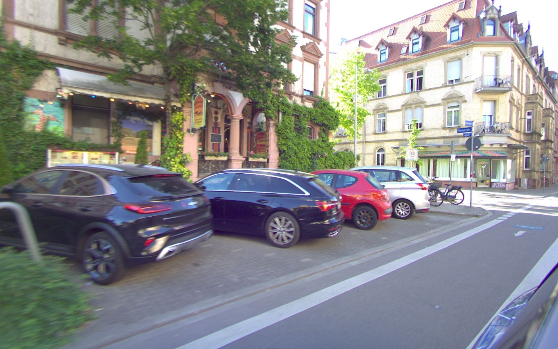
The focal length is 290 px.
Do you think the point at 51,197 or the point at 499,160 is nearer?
the point at 51,197

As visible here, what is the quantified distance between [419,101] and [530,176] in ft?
43.5

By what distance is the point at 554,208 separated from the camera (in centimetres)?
1189

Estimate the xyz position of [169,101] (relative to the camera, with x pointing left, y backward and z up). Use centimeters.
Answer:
(351, -959, 222)

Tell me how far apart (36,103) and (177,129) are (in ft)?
14.1

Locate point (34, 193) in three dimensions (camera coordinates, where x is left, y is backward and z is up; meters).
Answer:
(3.56, -4.27, -0.32)

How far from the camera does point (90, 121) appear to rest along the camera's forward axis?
10300 mm

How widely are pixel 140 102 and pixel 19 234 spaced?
656 centimetres

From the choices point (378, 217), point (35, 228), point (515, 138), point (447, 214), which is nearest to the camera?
point (35, 228)

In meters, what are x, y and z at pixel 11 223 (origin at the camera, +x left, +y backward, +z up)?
(4.95, -5.42, -0.94)

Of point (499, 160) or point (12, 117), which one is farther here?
point (499, 160)

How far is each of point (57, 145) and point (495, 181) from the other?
30.8 metres

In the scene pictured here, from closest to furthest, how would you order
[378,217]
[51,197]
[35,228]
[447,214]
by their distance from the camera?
1. [51,197]
2. [35,228]
3. [378,217]
4. [447,214]

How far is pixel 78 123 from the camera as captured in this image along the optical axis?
1005 cm

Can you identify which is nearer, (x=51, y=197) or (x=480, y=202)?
(x=51, y=197)

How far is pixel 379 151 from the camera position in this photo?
1261 inches

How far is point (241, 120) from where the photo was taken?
556 inches

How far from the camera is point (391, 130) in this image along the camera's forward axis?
30.7 metres

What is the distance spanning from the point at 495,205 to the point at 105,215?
15.3m

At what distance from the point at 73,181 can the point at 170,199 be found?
146cm

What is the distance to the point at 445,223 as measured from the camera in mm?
8428

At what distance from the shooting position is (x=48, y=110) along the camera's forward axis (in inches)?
368

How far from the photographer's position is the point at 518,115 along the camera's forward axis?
1062 inches
